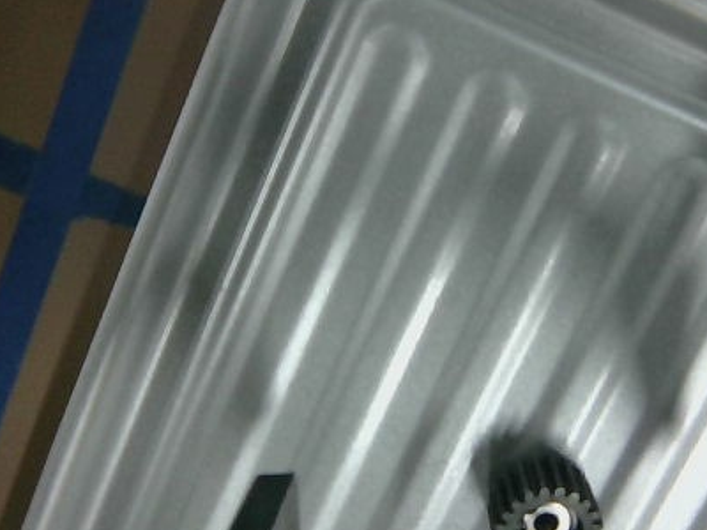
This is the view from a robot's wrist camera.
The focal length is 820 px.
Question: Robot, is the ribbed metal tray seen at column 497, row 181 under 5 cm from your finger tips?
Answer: No.

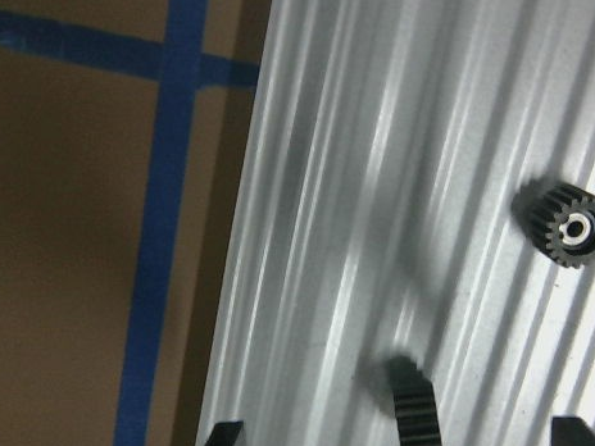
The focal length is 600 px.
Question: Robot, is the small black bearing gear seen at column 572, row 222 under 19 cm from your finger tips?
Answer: Yes.

